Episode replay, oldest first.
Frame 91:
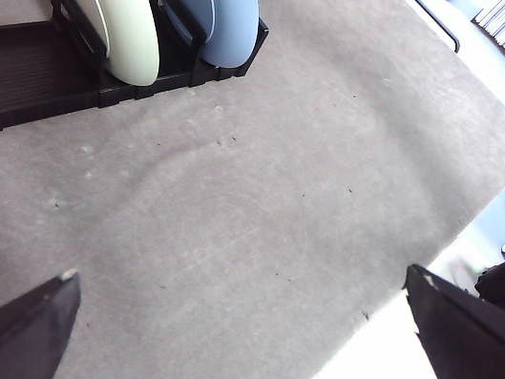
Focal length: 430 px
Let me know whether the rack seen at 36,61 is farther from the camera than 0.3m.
Yes.
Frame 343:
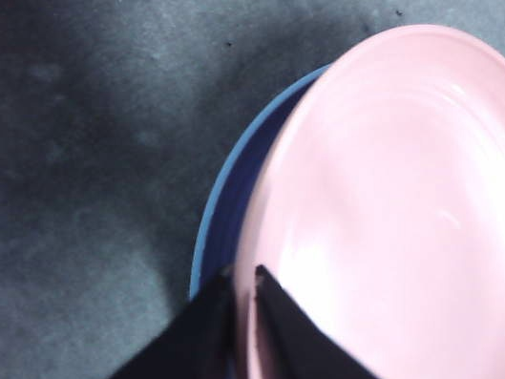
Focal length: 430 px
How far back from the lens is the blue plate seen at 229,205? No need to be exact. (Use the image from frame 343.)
Roughly 0.17m.
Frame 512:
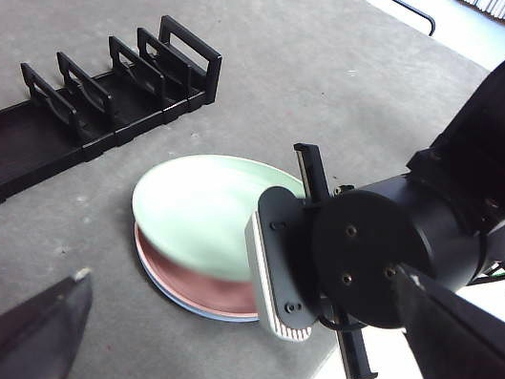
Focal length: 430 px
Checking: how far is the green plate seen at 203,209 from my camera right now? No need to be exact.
0.48m or so.
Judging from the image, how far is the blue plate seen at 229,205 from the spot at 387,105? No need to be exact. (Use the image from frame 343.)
Around 0.07m, point to point.
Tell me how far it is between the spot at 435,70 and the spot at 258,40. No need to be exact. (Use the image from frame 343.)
Best guess: 0.08m.
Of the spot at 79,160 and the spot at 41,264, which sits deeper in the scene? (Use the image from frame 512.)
Looks like the spot at 79,160.
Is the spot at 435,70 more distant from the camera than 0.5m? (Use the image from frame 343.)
No.
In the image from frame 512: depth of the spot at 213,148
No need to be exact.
Roughly 0.58m.
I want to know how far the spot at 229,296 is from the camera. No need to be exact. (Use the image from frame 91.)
Estimated at 0.41m.
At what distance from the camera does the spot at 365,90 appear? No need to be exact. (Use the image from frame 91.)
I'd say 0.70m.
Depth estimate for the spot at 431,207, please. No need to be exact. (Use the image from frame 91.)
That's 0.62m.
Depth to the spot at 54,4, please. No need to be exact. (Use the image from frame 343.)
The camera is 0.17m from the spot at 54,4.
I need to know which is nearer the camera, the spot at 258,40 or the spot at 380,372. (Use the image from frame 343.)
The spot at 380,372 is closest.
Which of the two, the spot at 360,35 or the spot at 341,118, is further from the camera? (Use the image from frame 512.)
It would be the spot at 360,35.
